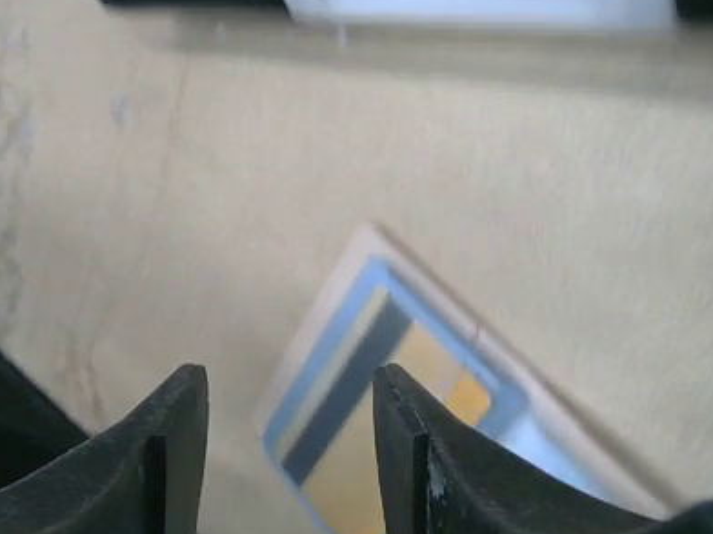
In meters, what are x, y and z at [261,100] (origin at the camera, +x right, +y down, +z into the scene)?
(-0.040, -0.068, 0.295)

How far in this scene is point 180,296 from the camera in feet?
1.086

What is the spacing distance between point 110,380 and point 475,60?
25.4 centimetres

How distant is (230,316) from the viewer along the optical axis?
308 mm

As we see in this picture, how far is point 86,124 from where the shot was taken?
383mm

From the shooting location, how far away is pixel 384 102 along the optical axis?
0.834 ft

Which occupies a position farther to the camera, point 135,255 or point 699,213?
point 135,255

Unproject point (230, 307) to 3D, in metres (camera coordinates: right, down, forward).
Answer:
(-0.055, 0.018, 0.308)

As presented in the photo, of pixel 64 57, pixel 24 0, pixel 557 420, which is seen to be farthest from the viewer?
pixel 24 0

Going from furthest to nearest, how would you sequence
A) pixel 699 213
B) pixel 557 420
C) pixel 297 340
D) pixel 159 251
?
pixel 159 251 → pixel 297 340 → pixel 557 420 → pixel 699 213

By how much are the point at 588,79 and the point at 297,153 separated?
0.115m

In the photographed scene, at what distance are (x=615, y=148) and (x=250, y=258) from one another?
0.153m

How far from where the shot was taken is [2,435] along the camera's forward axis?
22.4 cm

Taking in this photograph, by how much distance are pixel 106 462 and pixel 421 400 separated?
0.175 ft

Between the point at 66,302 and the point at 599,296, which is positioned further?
the point at 66,302

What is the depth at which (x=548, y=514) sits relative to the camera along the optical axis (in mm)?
74

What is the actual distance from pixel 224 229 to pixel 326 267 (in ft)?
0.205

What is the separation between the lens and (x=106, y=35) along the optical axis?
14.53 inches

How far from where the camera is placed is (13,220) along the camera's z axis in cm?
44.3

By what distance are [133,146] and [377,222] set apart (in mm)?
160

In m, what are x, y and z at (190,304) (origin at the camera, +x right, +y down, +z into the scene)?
(-0.077, 0.017, 0.327)

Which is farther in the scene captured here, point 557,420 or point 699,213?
point 557,420

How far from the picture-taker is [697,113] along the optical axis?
19.1cm
